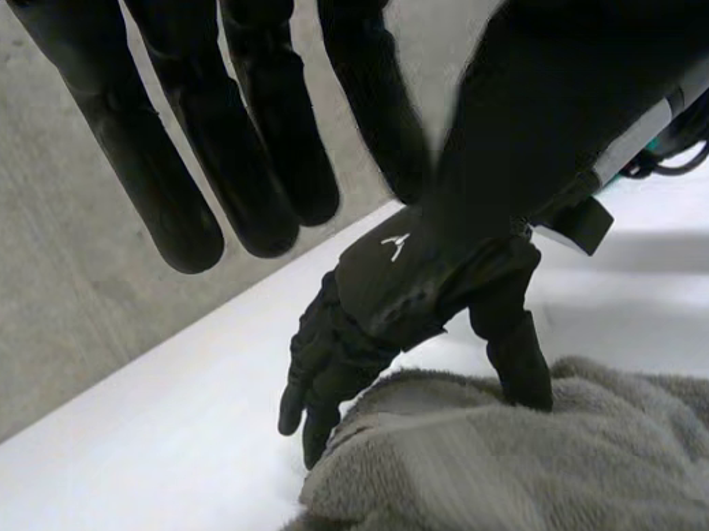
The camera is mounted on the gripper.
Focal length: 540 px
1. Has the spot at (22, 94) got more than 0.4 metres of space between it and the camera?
Yes.
